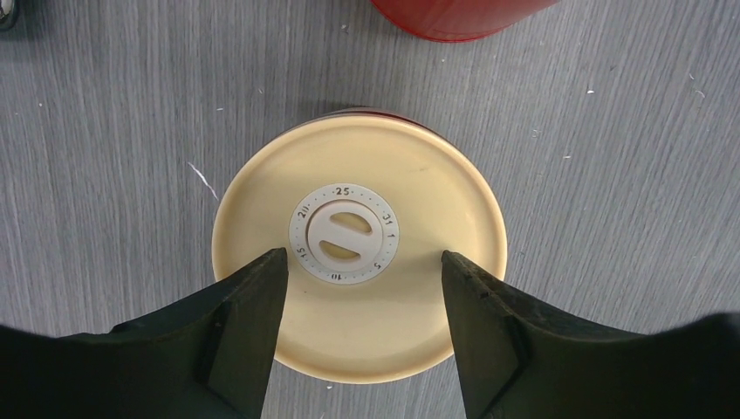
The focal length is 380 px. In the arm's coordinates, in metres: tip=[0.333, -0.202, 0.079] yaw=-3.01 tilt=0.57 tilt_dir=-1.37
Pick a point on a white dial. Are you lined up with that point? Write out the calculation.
White dial: at (346, 237)
Spot straight below the gripper: (363, 257)
Gap right in the picture: about -0.006 m
Gap up in the picture: about 0.008 m
Picture right, in the arm's axes = (cos(yaw), sin(yaw)) = (cos(-3.01), sin(-3.01)) = (-0.991, -0.131)
Picture up, in the arm's axes = (-sin(yaw), cos(yaw)) = (0.131, -0.991)
Move = gap right * picture right + gap up * picture up = -0.006 * (-0.991, -0.131) + 0.008 * (0.131, -0.991) = (0.007, -0.007) m
New position = tip + move = (0.333, -0.202) + (0.007, -0.007) = (0.340, -0.209) m
Distance to move = sqrt(0.007^2 + (-0.007)^2) = 0.010 m
Lined up (within 0.02 m)? 0.010 < 0.02, so yes
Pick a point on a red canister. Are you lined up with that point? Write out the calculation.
Red canister: at (445, 21)
Spot straight below the gripper: (363, 257)
Gap right in the picture: about 0.031 m
Gap up in the picture: about 0.088 m
Picture right, in the arm's axes = (cos(yaw), sin(yaw)) = (cos(-3.01), sin(-3.01)) = (-0.991, -0.131)
Picture up, in the arm's axes = (-sin(yaw), cos(yaw)) = (0.131, -0.991)
Move = gap right * picture right + gap up * picture up = 0.031 * (-0.991, -0.131) + 0.088 * (0.131, -0.991) = (-0.019, -0.091) m
New position = tip + move = (0.333, -0.202) + (-0.019, -0.091) = (0.314, -0.293) m
Distance to move = sqrt((-0.019)^2 + (-0.091)^2) = 0.093 m
Lined up (within 0.02 m)? 0.093 >= 0.02, so no
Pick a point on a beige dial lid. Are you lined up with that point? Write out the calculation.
Beige dial lid: at (363, 335)
Spot straight below the gripper: (363, 257)
Gap right in the picture: about 0.000 m
Gap up in the picture: about -0.037 m
Picture right, in the arm's axes = (cos(yaw), sin(yaw)) = (cos(-3.01), sin(-3.01)) = (-0.991, -0.131)
Picture up, in the arm's axes = (-sin(yaw), cos(yaw)) = (0.131, -0.991)
Move = gap right * picture right + gap up * picture up = 0.000 * (-0.991, -0.131) + (-0.037) * (0.131, -0.991) = (-0.005, 0.037) m
New position = tip + move = (0.333, -0.202) + (-0.005, 0.037) = (0.328, -0.165) m
Distance to move = sqrt((-0.005)^2 + 0.037^2) = 0.037 m
Lined up (within 0.02 m)? 0.037 >= 0.02, so no
